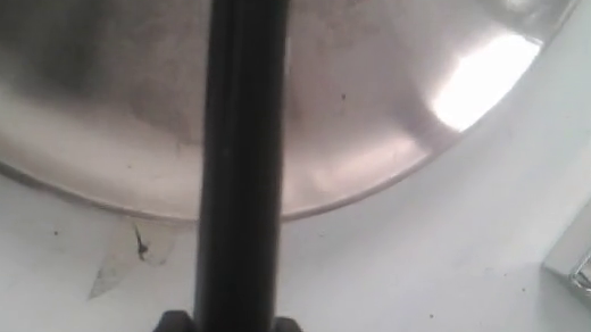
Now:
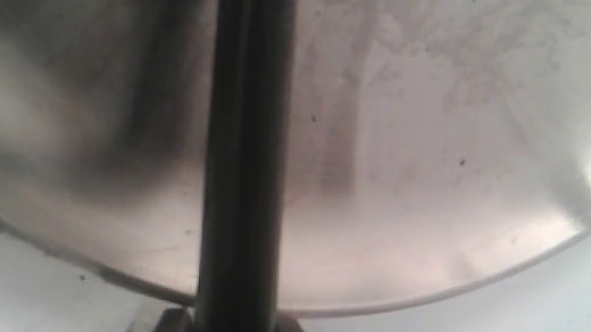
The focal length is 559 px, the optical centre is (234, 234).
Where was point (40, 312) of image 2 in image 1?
[20, 262]
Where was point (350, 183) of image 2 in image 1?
hidden
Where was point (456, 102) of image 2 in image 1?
[328, 49]
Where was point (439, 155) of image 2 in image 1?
[325, 93]
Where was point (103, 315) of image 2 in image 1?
[73, 260]
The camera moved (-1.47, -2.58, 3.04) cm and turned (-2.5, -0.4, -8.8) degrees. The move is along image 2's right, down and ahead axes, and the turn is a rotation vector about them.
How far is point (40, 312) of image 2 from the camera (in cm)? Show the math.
In image 1: (20, 262)
Lens distortion: small
With the camera's turn undone = (20, 262) rotated by (2.5, 0.4, 8.8) degrees = (25, 205)
Parallax in y = 205 − 312 = -107 px
Pixels from centre = 205 − 234 = -29 px
Depth = (focal length × move down − pixels from centre × move ahead) / parallax = (559 × (-2.58) − (-29) × 3.04) / (-107) = (-1442.22 − (-88.16)) / (-107) = -1354.06 / (-107) = 12.7 cm
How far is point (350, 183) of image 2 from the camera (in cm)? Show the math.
In image 1: hidden, so can't triangulate
Depth ≈ 13.5 cm
